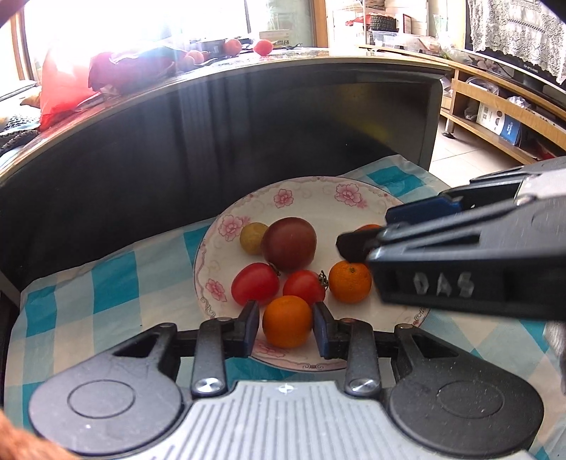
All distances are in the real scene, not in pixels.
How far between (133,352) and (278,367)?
81 millimetres

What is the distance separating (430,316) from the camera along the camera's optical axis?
0.561ft

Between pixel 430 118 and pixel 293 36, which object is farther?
pixel 293 36

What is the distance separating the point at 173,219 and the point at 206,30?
8.287 ft

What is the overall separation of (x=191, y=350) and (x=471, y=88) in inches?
49.86

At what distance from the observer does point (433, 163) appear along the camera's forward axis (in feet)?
2.776

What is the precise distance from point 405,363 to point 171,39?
57.3 centimetres

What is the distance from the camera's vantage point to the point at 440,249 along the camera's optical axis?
0.074 metres

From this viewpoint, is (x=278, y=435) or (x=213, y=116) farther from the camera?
(x=213, y=116)

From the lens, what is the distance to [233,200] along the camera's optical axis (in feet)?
0.882

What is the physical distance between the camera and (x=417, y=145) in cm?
33.1

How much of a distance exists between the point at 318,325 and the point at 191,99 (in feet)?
0.618

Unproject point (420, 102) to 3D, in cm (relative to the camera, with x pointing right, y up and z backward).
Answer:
(18.0, 19.0, -27.8)

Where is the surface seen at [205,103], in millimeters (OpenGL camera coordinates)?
(-64, 116, -186)

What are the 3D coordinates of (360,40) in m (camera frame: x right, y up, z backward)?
(0.556, 1.500, -1.444)

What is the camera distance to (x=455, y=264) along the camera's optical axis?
6.3 centimetres

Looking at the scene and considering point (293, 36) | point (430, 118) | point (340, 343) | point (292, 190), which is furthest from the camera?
point (293, 36)

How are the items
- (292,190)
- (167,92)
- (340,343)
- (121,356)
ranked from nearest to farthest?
(121,356)
(340,343)
(167,92)
(292,190)

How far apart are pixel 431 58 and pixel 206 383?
4.792 ft

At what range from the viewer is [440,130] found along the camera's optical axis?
1.088 metres

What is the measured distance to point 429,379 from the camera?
57mm

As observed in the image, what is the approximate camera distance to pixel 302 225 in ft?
0.622

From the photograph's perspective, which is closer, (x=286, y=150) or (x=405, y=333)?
(x=405, y=333)
